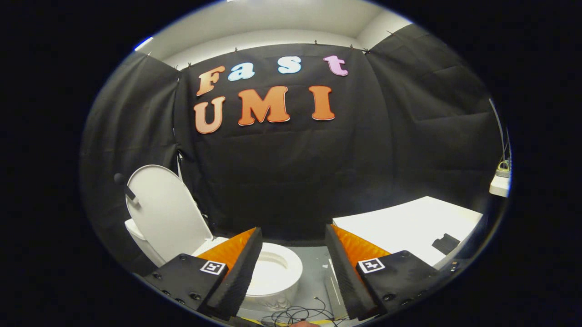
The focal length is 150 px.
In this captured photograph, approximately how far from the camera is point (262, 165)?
108.1cm

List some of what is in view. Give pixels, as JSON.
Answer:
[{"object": "shelf", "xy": [500, 184]}, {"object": "white toilet", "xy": [277, 268]}]

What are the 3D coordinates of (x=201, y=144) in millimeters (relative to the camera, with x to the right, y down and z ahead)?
(-813, -252, 1081)

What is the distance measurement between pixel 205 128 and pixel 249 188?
2.292 ft

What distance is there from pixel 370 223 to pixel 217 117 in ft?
4.230

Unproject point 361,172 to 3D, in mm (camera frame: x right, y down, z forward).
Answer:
(497, 23, 1059)

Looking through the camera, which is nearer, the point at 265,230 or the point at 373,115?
the point at 373,115

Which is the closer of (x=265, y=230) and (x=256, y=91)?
(x=256, y=91)

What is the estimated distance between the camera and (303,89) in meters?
0.971

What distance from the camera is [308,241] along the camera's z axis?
1188 mm

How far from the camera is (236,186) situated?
3.694 feet

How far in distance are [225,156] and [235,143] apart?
149 millimetres

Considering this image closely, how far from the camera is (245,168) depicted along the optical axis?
1091 millimetres

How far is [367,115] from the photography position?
0.986 m

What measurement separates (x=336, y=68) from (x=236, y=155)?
1163mm

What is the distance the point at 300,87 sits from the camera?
3.178 ft

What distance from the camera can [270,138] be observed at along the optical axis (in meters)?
1.043
